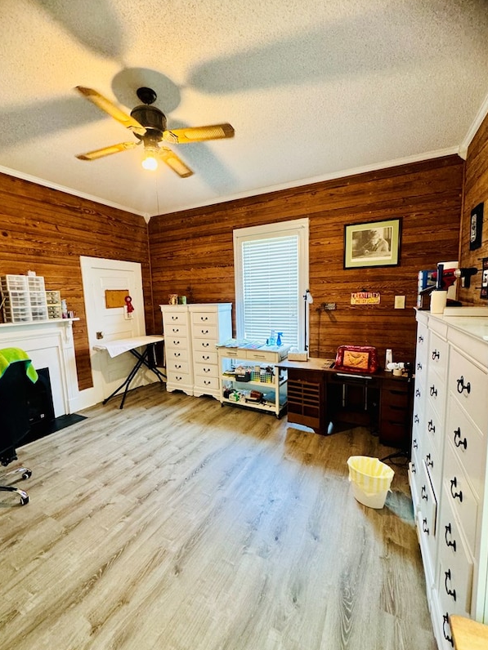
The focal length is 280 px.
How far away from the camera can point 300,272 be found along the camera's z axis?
345 centimetres

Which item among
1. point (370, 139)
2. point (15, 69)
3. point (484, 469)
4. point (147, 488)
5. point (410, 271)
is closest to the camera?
point (484, 469)

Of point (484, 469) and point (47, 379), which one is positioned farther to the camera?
point (47, 379)

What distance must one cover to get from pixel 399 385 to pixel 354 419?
2.35 ft

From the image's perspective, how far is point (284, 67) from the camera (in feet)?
5.41

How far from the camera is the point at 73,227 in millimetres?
3513

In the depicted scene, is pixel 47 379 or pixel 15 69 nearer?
pixel 15 69

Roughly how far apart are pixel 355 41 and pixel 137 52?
116cm

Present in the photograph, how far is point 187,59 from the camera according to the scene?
157 centimetres

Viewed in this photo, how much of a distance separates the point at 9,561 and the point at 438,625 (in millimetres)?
2165

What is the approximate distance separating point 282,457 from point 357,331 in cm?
163

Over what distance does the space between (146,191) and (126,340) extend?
2025 mm

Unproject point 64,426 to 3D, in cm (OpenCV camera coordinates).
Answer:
(-208, 118, 311)

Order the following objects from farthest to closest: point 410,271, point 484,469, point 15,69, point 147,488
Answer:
point 410,271
point 147,488
point 15,69
point 484,469

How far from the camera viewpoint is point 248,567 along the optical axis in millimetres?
1468

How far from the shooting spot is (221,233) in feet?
12.9

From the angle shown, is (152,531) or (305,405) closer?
(152,531)

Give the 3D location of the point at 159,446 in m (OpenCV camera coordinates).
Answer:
(-0.84, 1.21, 2.68)

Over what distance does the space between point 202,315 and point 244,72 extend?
2586mm

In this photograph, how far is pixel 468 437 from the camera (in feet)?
2.88

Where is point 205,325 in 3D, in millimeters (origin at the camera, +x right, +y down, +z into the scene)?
(-534, 14, 3787)

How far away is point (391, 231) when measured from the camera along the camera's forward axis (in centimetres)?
295

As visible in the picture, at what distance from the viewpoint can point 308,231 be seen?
3.37m
